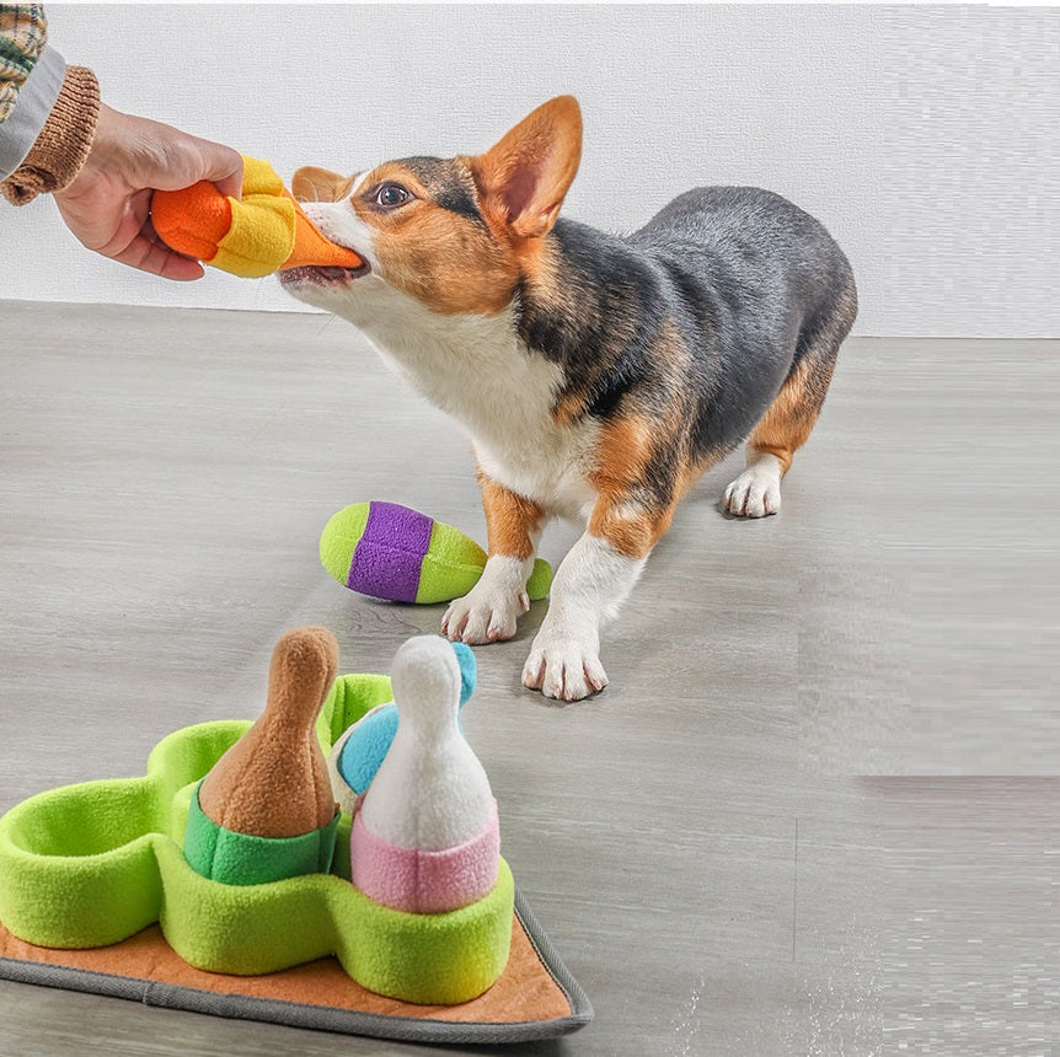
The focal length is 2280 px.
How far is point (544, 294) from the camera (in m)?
1.655
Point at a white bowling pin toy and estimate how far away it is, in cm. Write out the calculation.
Position in the image: (427, 798)
Opposite edges: (424, 911), (429, 636)
Apparent span = sqrt((429 - 424)^2 + (911 - 636)^2) = 275 px
True span ≈ 15.7 cm
Depth = focal length * true span / apparent span = 2280 * 15.7 / 275 = 130.2 cm
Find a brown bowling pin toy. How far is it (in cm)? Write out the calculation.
Position in the image: (273, 779)
Opposite edges: (239, 883), (320, 627)
Apparent span = sqrt((320 - 239)^2 + (883 - 627)^2) = 269 px
True span ≈ 15.5 cm
Depth = focal length * true span / apparent span = 2280 * 15.5 / 269 = 131.4 cm
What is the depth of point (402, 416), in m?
2.199
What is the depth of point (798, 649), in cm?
170.6
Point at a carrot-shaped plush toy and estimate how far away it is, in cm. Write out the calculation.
Position in the image: (245, 226)
Opposite edges: (151, 207), (363, 261)
Apparent span = sqrt((363 - 151)^2 + (261 - 207)^2) = 219 px
True span ≈ 14.6 cm
Depth = focal length * true span / apparent span = 2280 * 14.6 / 219 = 152.0 cm
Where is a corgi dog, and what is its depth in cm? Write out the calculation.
Position in the image: (585, 357)
Opposite edges: (300, 170), (767, 514)
Apparent span = sqrt((767 - 300)^2 + (514 - 170)^2) = 580 px
True span ≈ 43.4 cm
Depth = focal length * true span / apparent span = 2280 * 43.4 / 580 = 170.6 cm
